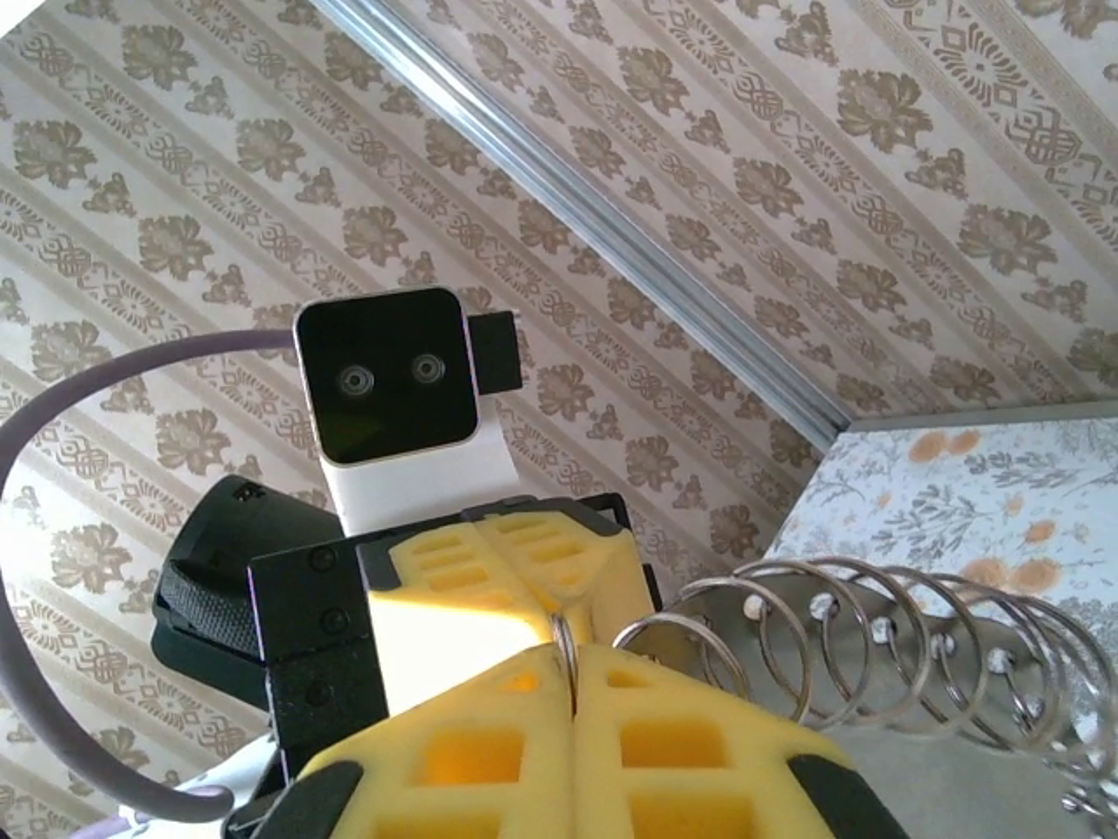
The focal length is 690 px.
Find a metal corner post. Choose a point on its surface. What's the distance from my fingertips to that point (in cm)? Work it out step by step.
Where the fingertips would meet: pixel (572, 679), depth: about 9.3 cm
Metal corner post: pixel (374, 25), depth: about 72.6 cm
Ahead = object depth - fingertip depth = 72.6 - 9.3 = 63.3 cm
Right of the fingertips: about -20.5 cm
Down from the fingertips: about -45.8 cm
Distance = sqrt(ahead^2 + right^2 + down^2) = sqrt(63.3^2 + (-20.5)^2 + (-45.8)^2) = 80.8 cm
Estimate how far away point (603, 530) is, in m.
0.141
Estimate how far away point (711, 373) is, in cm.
84.3
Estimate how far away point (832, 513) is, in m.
0.721
